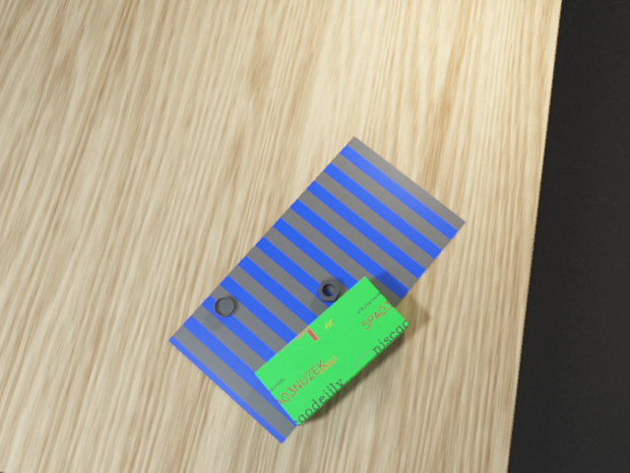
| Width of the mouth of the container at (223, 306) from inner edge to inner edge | 3 cm |
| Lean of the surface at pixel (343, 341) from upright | 90 deg |
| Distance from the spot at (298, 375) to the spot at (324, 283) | 15 cm |
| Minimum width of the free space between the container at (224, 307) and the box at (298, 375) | 10 cm |
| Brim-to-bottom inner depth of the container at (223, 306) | 1 cm |
